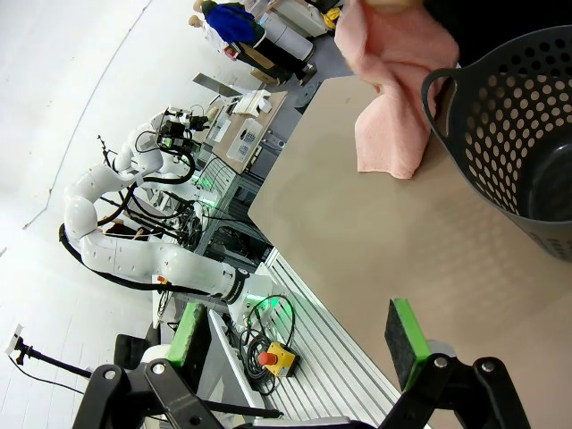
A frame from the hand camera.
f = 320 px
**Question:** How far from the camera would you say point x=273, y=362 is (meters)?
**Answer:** 0.825 m

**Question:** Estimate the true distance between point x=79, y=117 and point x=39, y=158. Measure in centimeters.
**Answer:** 82.7 cm

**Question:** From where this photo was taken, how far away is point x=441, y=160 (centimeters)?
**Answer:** 56.2 cm

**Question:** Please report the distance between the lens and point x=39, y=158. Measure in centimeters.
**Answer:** 346.5 cm

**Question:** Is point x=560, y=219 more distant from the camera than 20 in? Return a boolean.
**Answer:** false

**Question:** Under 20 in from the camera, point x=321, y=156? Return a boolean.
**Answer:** false

